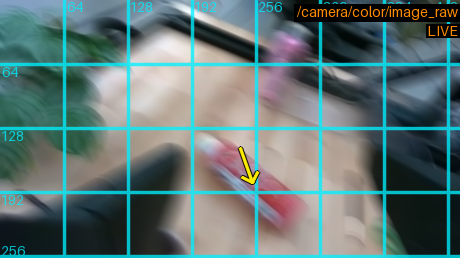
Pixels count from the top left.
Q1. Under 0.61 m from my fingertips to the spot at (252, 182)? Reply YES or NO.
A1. YES

